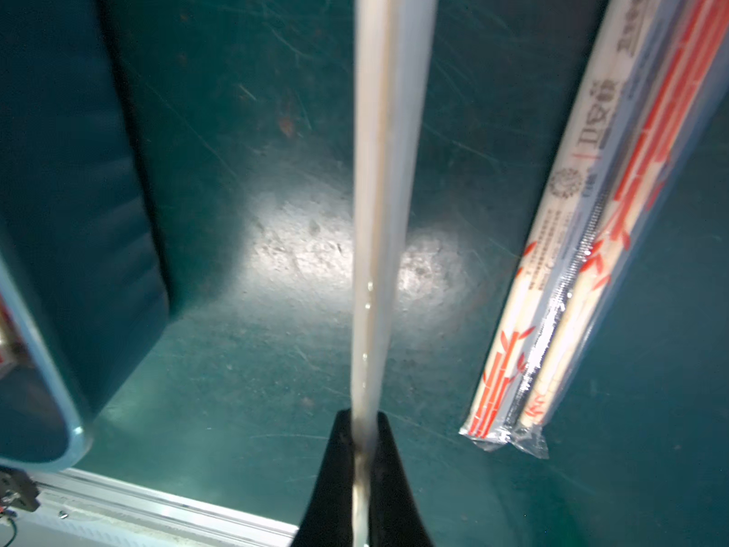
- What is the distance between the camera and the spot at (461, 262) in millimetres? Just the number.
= 129
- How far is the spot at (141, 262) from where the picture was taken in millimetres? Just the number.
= 127
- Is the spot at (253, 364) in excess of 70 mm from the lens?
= yep
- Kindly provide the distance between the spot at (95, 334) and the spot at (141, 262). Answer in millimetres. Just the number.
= 34
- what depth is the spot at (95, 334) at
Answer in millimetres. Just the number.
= 105
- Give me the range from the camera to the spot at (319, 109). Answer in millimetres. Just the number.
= 109
